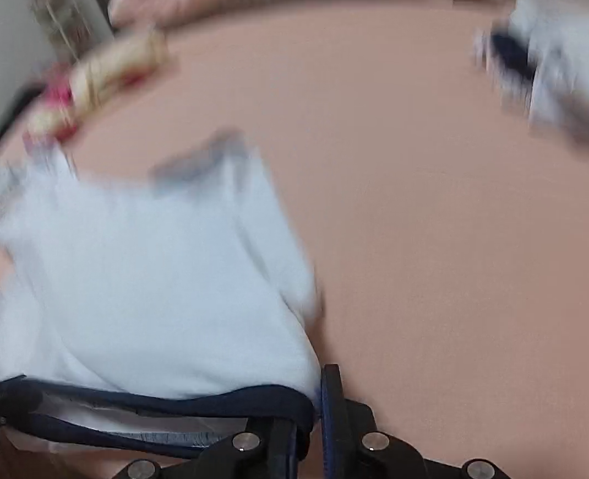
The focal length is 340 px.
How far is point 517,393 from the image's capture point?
12.8cm

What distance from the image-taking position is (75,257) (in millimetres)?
269

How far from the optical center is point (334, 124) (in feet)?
0.965

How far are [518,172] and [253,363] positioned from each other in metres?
0.227

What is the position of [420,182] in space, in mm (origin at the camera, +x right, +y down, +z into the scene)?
(88, -42, 226)

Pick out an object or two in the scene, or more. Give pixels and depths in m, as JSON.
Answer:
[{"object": "pink bed sheet", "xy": [479, 245], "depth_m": 0.184}]

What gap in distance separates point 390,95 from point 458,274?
21.2 centimetres

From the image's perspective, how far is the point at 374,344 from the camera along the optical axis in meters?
0.165

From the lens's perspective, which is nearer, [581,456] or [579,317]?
[581,456]

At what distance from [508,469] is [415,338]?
0.086 metres

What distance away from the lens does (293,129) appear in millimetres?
302

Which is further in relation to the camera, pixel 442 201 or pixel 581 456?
pixel 442 201

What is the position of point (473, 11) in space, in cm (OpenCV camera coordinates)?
(33.7, -46.7, 48.9)

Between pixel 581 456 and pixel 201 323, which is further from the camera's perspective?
pixel 201 323

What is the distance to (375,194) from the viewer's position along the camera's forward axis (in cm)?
22.8

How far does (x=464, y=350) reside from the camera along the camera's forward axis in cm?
15.0

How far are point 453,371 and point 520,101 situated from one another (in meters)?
0.273

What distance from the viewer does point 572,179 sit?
0.196 meters
